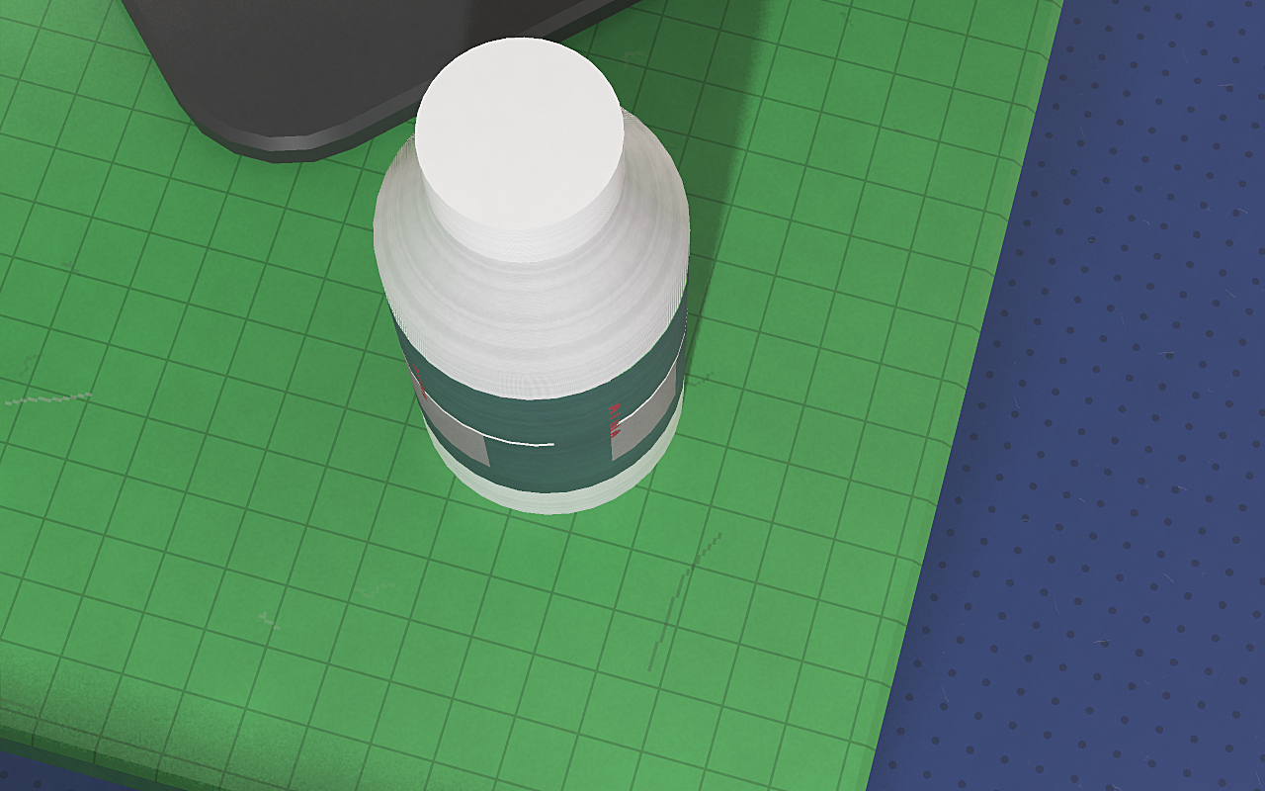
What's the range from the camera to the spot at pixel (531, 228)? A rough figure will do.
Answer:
0.34 meters.
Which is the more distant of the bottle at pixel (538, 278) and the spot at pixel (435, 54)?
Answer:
The spot at pixel (435, 54).
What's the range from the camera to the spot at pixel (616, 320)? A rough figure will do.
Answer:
0.37 meters.
